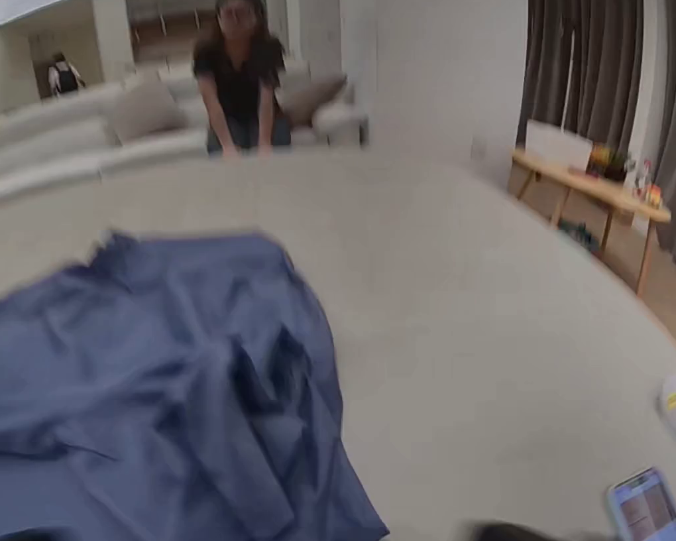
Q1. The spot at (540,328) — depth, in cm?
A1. 36.2

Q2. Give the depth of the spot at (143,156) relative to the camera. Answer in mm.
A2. 1678

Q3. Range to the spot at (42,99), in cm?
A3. 489.6

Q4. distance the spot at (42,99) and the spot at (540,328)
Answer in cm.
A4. 761.5

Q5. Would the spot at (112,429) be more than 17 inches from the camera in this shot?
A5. no

